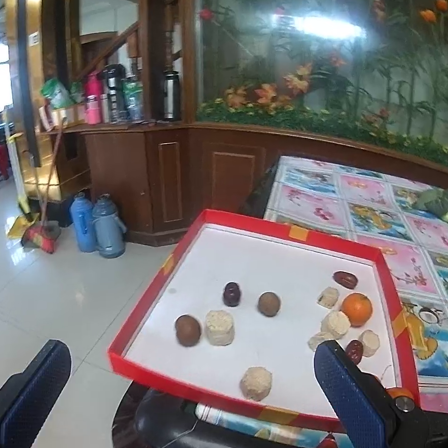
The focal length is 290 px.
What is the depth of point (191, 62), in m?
1.289
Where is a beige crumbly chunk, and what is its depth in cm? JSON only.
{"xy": [218, 324], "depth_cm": 23.7}
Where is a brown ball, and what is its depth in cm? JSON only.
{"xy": [186, 326], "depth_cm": 24.2}
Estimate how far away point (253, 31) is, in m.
1.129
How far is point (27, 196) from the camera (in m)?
2.004
